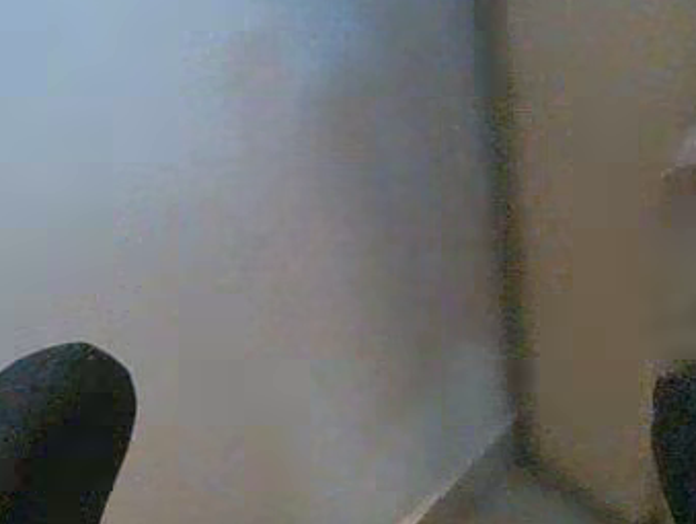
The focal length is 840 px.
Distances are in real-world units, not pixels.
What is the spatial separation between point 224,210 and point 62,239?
9.8 centimetres

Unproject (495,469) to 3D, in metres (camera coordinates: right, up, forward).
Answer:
(0.154, -0.218, 0.873)

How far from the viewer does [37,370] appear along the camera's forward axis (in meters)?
0.09

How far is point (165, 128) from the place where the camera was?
15.39 inches

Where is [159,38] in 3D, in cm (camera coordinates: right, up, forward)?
(-8.1, 9.5, 36.6)

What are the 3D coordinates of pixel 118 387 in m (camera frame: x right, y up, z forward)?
(-0.026, -0.014, 0.095)

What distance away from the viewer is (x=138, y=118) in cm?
37.7

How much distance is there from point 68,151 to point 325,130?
16.4 centimetres

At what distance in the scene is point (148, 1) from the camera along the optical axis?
13.96 inches

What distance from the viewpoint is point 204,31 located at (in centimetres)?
38.4

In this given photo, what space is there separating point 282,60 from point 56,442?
1.220 feet

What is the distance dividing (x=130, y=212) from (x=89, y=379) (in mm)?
319

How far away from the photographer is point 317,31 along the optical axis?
1.436 feet

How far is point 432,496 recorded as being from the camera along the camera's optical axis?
841 millimetres

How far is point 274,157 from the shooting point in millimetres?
456

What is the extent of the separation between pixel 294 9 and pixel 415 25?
3.78 inches

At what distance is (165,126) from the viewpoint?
39.0 centimetres

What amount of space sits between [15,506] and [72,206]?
0.32m
